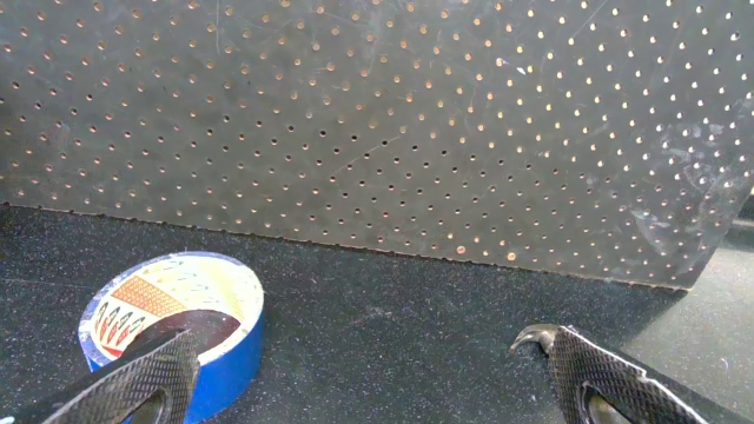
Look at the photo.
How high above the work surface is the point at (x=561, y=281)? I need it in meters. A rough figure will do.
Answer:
0.00 m
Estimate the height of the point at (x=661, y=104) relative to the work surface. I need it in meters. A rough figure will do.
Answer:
0.17 m
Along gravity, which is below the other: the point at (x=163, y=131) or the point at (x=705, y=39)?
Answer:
The point at (x=163, y=131)
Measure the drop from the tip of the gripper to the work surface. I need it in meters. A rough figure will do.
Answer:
0.14 m
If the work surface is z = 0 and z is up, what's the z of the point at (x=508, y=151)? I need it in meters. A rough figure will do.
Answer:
0.11 m
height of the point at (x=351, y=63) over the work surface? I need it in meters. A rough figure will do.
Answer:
0.16 m
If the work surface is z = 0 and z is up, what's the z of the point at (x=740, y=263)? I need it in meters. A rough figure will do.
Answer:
0.00 m
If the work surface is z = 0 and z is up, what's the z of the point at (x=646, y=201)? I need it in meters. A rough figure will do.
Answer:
0.09 m
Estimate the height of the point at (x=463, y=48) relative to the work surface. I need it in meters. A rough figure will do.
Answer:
0.18 m
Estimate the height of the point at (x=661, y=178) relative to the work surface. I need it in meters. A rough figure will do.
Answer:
0.11 m
